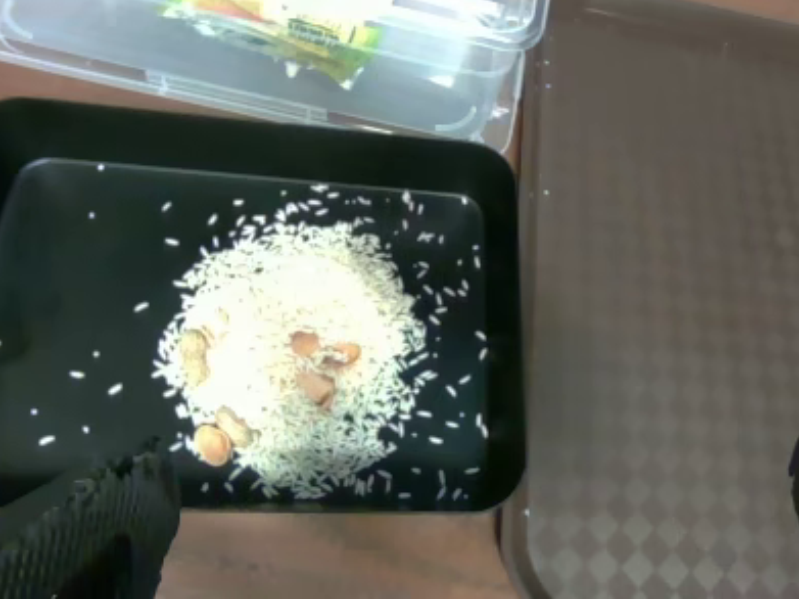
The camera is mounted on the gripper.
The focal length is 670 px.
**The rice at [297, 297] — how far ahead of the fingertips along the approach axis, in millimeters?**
217 mm

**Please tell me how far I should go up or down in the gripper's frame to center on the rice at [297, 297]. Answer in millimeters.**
down 105 mm

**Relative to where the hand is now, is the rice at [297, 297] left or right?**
left

